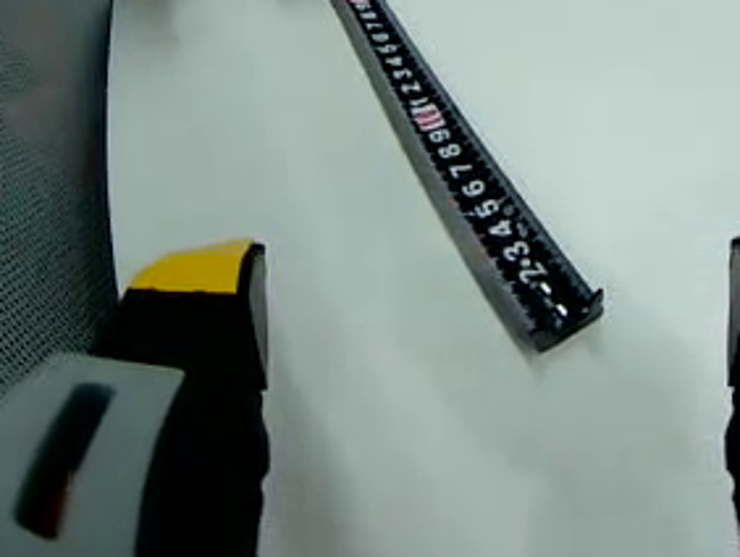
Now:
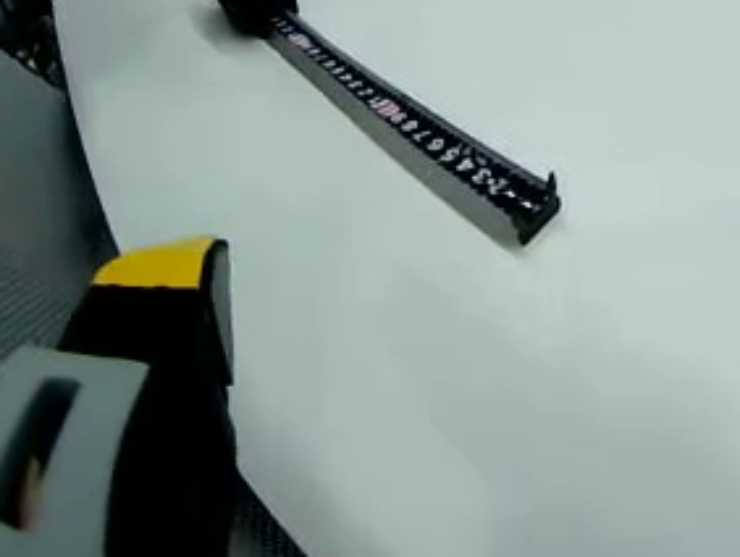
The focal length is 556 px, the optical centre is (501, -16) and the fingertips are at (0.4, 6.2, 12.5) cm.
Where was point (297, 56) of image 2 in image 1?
[348, 14]
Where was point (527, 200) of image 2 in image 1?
[564, 304]
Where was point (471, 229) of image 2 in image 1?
[482, 300]
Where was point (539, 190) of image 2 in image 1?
[581, 297]
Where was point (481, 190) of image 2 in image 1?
[509, 269]
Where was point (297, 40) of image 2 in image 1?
out of view
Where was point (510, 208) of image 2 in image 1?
[538, 308]
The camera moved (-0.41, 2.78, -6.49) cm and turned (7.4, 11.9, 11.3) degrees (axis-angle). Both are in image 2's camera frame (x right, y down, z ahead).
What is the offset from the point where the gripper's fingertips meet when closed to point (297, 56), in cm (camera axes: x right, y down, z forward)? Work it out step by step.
Same point in image 1: (348, 14)
Lens distortion: small
With the camera's turn undone = (348, 14) rotated by (-7.4, -11.9, -11.3) degrees = (228, 137)
Parallax in y = 137 − 56 = 81 px
Pixels from centre = 137 − (-16) = 153 px
Depth = (focal length × move down − pixels from centre × move ahead) / parallax = (556 × 2.78 − 153 × (-6.49)) / 81 = (1545.68 − (-992.97)) / 81 = 2538.65 / 81 = 31.3 cm
Right of the camera ≈ -12.1 cm
Down from the camera ≈ 4.3 cm
From the fingertips = (right, down, depth) − fingertips = (-12.1, 4.3, 31.3) − (0.4, 6.2, 12.5) = (-12.5, -1.9, 18.8) cm
Would the fingertips close on that exact spot? no
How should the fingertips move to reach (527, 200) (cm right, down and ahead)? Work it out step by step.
Same point in image 1: (564, 304)
Lens distortion: too large to triangulate
Depth by eye ≈ 20.5 cm
Right of the camera ≈ 1.0 cm
Down from the camera ≈ 8.4 cm
From the fingertips = (right, down, depth) − fingertips = (1.0, 8.4, 20.5) − (0.4, 6.2, 12.5) = (0.6, 2.2, 8.0) cm
Would the fingertips close on that exact spot? no
